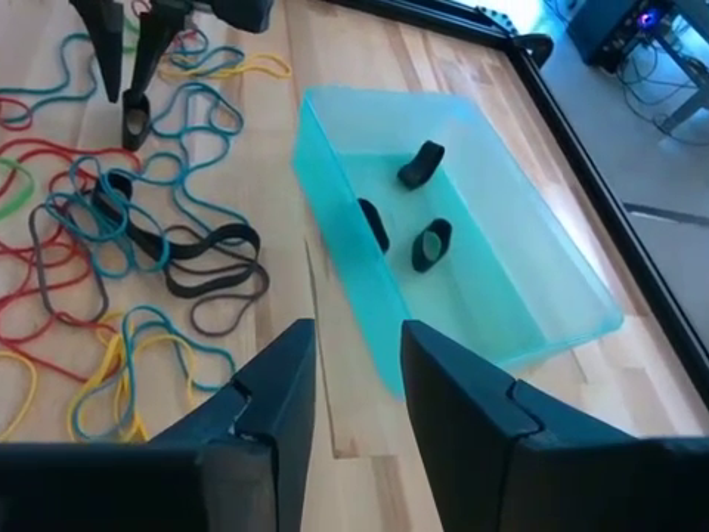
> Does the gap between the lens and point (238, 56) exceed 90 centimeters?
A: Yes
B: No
B: No
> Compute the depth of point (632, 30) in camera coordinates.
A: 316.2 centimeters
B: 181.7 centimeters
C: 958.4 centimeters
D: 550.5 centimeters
A: 316.2 centimeters
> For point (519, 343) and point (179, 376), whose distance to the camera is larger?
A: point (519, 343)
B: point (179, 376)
A: point (519, 343)
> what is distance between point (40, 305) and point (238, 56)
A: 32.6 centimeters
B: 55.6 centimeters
A: 32.6 centimeters
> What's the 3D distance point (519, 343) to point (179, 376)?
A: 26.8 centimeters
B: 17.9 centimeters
A: 26.8 centimeters
